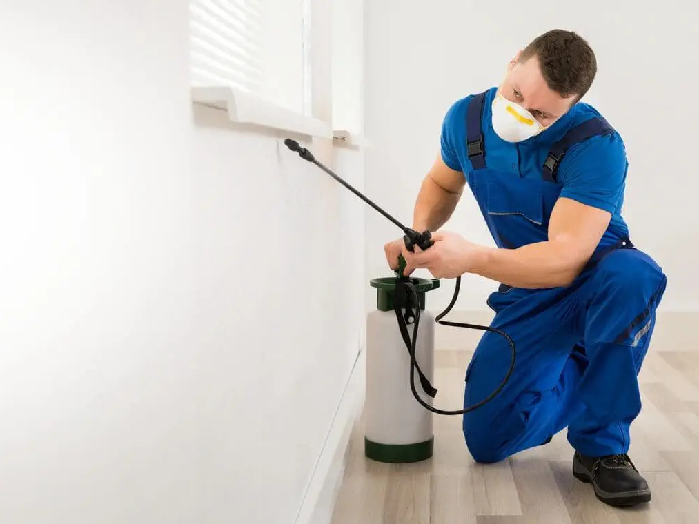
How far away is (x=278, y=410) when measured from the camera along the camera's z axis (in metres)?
1.48

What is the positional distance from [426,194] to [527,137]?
465mm

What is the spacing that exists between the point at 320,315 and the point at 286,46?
0.61 metres

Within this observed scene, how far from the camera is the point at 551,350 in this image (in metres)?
2.28

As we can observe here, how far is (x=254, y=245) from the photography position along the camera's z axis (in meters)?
1.26

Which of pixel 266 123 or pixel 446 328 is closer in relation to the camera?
pixel 266 123

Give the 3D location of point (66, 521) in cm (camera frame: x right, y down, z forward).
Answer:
(-18, 17, 60)

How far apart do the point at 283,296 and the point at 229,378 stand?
1.40ft

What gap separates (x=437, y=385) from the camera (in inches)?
123

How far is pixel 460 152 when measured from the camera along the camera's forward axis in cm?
228

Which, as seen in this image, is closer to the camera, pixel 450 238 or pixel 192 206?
pixel 192 206

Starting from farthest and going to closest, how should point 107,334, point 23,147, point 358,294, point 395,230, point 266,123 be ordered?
1. point 395,230
2. point 358,294
3. point 266,123
4. point 107,334
5. point 23,147

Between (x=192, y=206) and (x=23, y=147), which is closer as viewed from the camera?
(x=23, y=147)

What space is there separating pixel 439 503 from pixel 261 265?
0.97 metres

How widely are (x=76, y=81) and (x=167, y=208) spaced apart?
24 centimetres

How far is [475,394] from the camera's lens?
7.77 ft

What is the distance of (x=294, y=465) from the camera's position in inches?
65.9

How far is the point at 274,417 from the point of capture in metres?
1.45

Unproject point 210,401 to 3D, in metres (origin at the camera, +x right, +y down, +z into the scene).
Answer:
(-0.15, 0.15, 1.01)

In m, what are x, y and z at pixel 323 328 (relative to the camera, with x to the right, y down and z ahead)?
(-0.06, 0.15, 2.08)

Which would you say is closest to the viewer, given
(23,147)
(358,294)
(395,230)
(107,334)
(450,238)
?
(23,147)

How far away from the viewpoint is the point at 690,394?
10.1ft

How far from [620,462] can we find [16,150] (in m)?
1.83
